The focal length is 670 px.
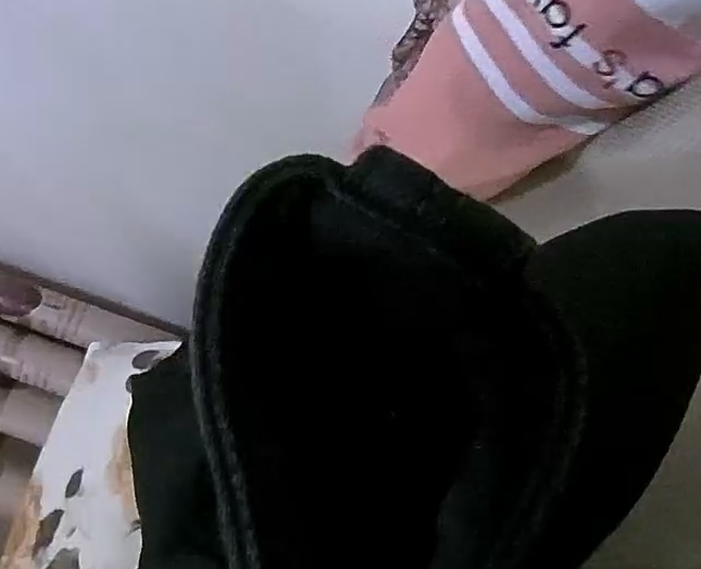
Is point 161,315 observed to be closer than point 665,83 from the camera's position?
No

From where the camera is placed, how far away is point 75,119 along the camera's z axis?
69.3 cm

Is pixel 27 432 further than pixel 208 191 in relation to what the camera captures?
Yes

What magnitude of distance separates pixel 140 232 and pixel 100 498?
0.377 m

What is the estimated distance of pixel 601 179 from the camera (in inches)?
10.15

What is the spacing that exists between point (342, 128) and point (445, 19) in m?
0.359

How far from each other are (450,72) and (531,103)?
4.3cm

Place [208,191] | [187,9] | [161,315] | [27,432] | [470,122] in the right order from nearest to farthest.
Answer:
[470,122] < [187,9] < [208,191] < [27,432] < [161,315]

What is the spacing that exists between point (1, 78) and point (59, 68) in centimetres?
8.4

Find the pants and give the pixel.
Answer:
(401, 421)

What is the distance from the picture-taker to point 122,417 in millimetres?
767

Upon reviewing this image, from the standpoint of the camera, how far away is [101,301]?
1.133m

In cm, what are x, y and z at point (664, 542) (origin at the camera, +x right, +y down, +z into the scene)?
(8.5, 6.6, 15.4)

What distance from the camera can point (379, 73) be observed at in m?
0.558

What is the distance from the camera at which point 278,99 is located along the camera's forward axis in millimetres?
621

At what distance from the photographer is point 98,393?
2.717 ft

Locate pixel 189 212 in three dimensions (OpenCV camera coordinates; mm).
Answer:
(-204, -98, 834)

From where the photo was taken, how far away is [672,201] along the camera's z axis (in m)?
0.211
